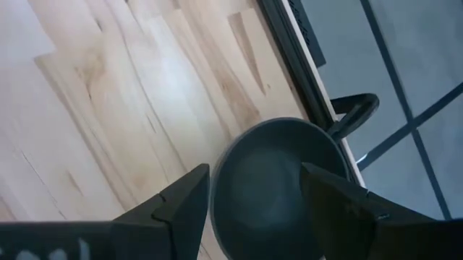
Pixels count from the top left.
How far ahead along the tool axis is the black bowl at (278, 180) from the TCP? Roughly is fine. ~6 inches
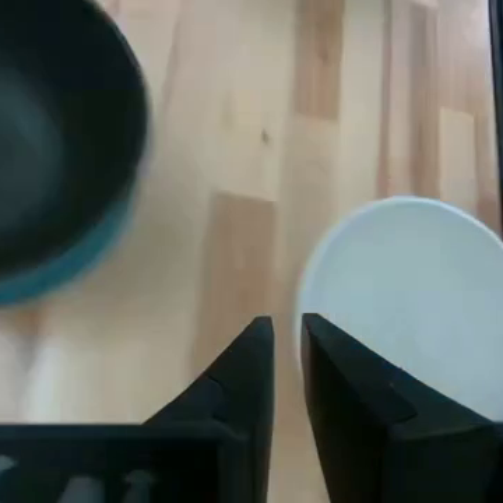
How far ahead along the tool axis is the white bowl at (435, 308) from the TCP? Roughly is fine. ~7 inches
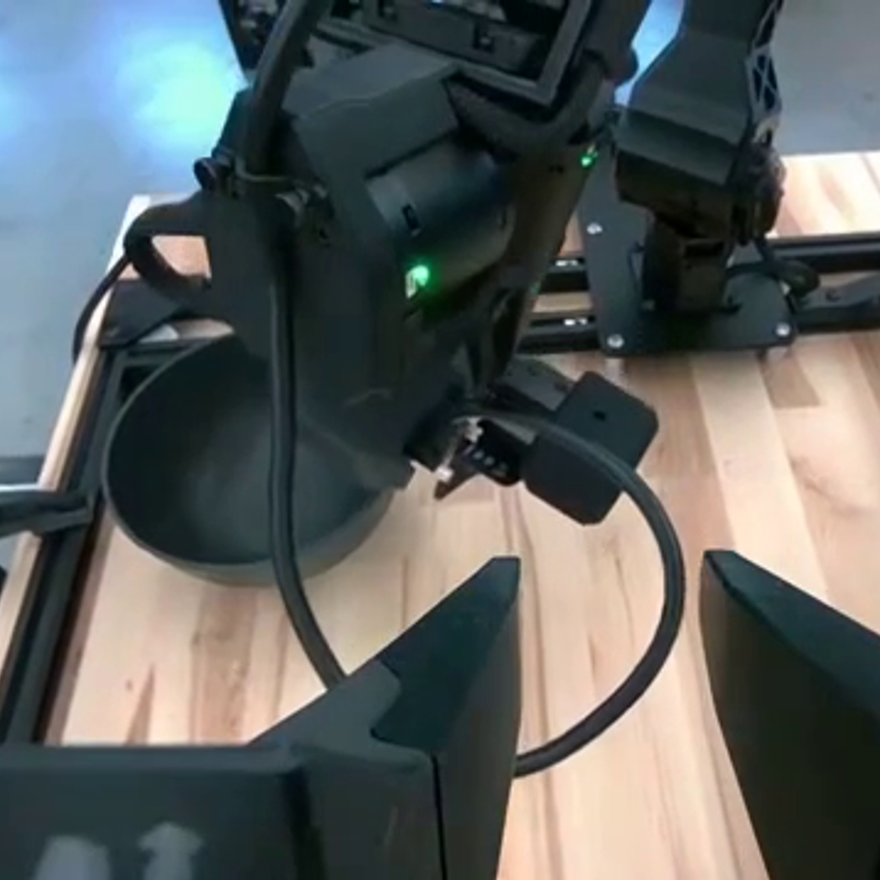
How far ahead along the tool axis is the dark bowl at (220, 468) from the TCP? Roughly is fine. ~12 inches
